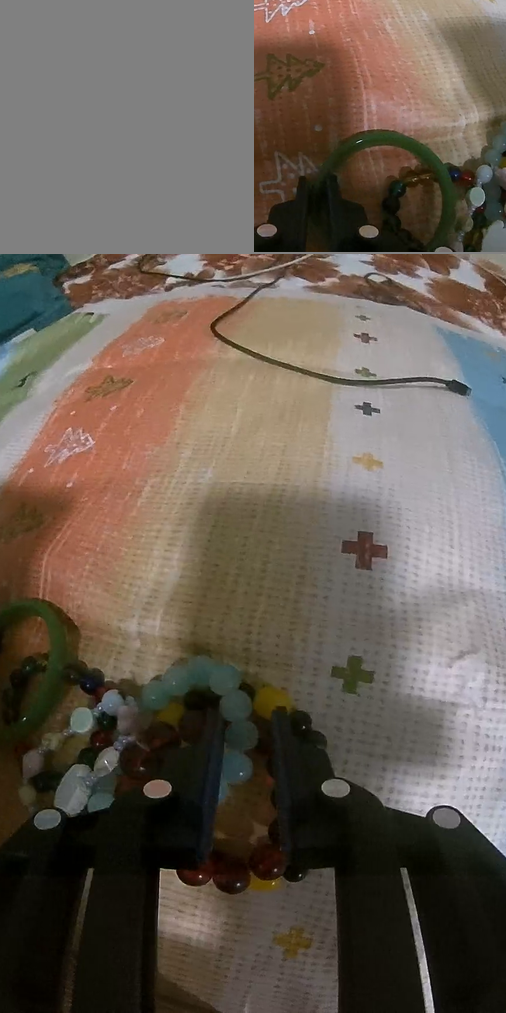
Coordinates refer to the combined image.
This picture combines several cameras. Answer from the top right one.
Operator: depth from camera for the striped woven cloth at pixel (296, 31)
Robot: Its depth is about 14.5 cm.
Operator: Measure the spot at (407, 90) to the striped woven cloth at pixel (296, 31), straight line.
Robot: roughly 8.0 cm
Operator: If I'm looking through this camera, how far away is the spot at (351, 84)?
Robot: Approximately 13.7 cm.
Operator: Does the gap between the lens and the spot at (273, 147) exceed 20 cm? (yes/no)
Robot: No.
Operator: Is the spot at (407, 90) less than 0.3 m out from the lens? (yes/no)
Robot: Yes.
